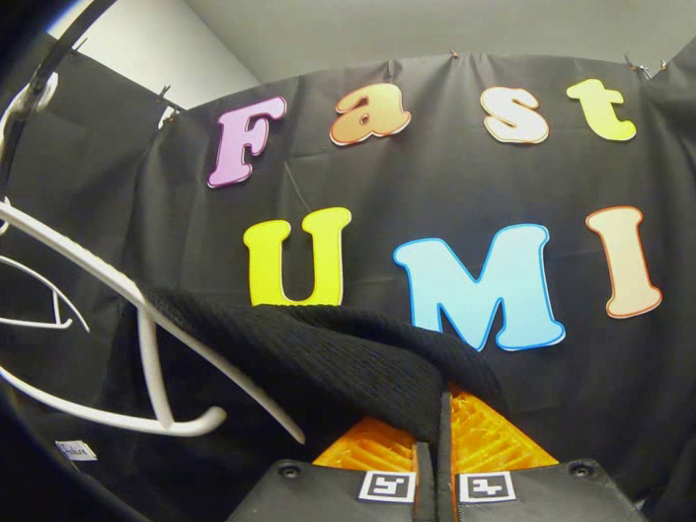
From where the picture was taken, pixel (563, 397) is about 500mm away.
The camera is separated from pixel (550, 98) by 675mm.
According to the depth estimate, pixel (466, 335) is 603mm from the camera.
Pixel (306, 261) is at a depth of 761mm.
